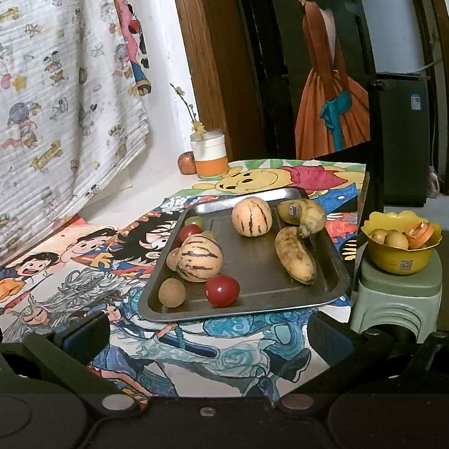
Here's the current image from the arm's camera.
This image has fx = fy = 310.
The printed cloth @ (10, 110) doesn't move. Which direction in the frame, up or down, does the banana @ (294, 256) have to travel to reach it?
Up

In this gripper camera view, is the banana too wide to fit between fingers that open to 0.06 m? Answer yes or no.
No

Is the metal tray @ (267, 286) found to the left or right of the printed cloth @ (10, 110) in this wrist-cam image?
Right

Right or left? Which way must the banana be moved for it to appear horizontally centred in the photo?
Left

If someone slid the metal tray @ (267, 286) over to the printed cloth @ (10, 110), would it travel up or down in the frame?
Up

